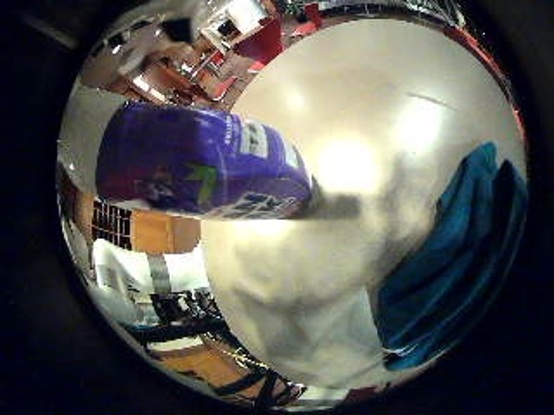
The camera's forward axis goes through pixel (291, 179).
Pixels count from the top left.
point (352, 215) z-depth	4.4in
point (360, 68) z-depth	6.4in
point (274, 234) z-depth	5.4in
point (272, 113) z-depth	8.0in
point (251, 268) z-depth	5.3in
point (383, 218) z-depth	3.9in
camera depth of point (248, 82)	80.3in
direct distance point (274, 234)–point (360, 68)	10.9in
